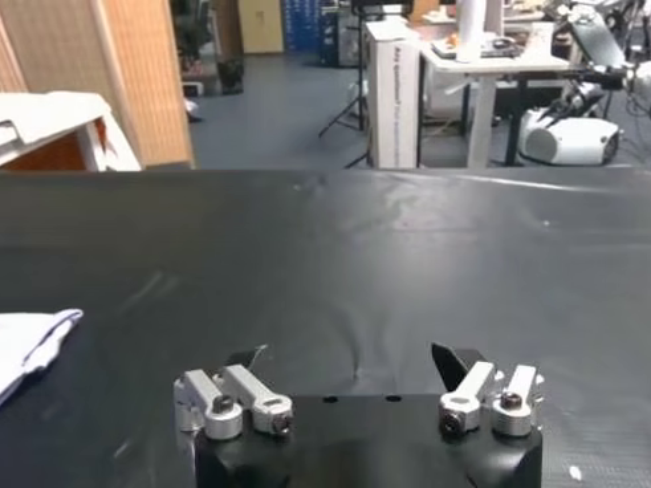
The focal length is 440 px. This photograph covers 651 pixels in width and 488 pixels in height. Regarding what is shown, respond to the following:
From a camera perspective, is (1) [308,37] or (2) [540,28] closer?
(2) [540,28]

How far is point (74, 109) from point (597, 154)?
2.542 meters

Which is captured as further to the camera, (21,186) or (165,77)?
(165,77)

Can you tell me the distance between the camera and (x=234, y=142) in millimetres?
3336

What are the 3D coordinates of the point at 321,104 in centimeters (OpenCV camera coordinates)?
(-3.7, -133.7, 419.8)

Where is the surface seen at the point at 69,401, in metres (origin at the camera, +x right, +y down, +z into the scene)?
(-0.163, 0.100, 0.276)

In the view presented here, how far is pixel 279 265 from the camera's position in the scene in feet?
1.306

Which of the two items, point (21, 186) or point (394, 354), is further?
point (21, 186)

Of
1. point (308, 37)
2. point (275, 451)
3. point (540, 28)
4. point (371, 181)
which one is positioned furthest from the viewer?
point (308, 37)

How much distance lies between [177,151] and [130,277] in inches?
98.05

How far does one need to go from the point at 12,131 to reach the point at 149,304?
786 millimetres

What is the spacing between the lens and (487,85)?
51.53 inches

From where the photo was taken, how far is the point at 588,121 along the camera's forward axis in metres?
2.447

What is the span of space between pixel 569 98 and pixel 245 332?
6.425ft

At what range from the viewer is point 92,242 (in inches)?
17.88

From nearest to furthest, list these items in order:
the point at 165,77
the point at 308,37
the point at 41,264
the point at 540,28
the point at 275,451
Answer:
the point at 275,451 < the point at 41,264 < the point at 540,28 < the point at 165,77 < the point at 308,37

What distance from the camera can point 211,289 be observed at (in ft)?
1.220

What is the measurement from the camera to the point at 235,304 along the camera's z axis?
0.354 m

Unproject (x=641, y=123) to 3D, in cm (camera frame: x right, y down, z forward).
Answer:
(229.5, -87.1, 312.3)

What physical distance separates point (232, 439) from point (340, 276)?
0.244 m

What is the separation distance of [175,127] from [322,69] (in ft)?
11.658

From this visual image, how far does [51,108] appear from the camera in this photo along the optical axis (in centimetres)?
102.1

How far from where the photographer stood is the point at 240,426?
144 millimetres
